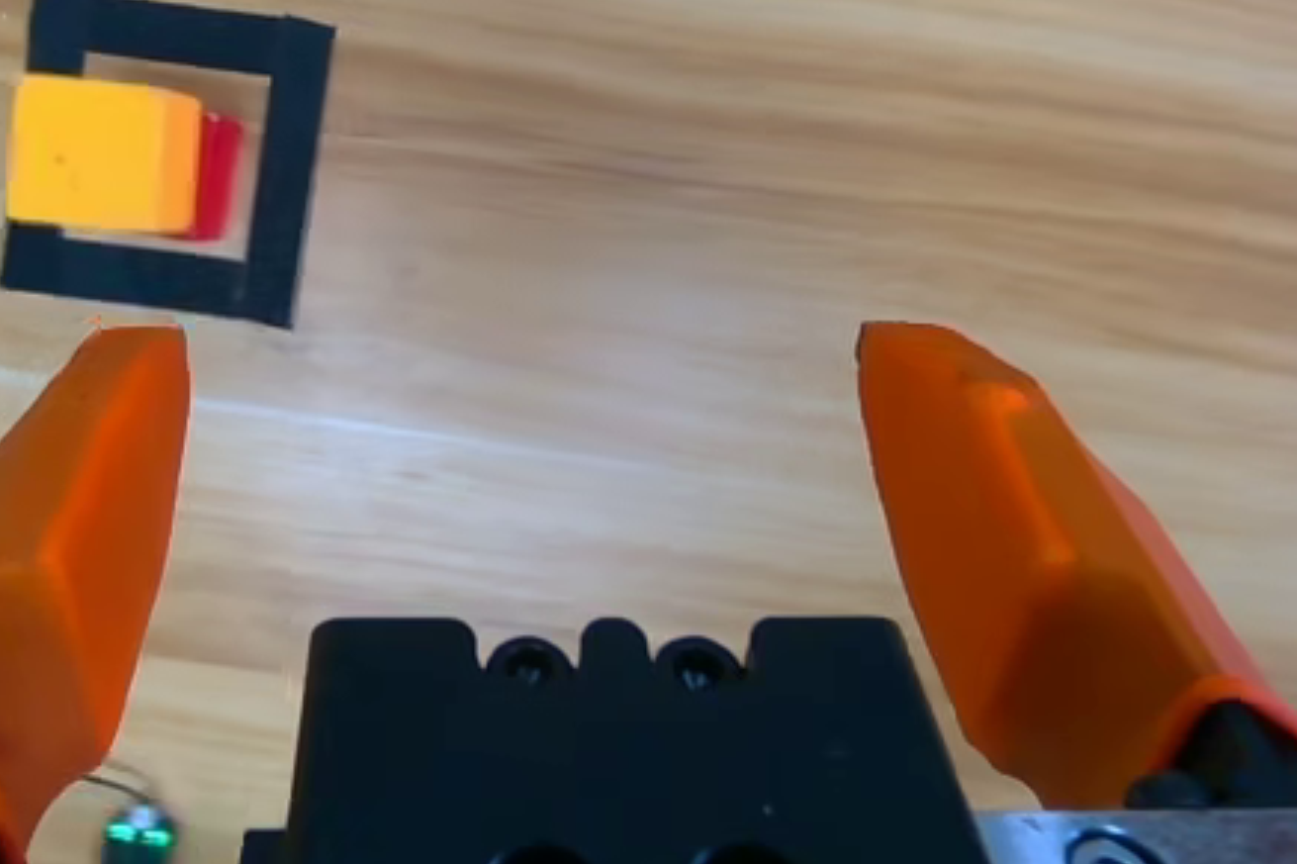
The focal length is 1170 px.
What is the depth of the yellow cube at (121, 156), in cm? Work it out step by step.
Actual size ≈ 4.9 cm
Opposite edges: (13, 146), (196, 163)
Size in the image = sqrt((196 - 13)^2 + (163 - 146)^2) = 184 px
Depth = focal length * actual size / size in the image = 1170 * 4.9 / 184 = 31.2 cm
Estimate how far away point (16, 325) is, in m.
0.394
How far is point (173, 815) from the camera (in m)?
0.405
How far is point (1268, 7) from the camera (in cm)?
38.2
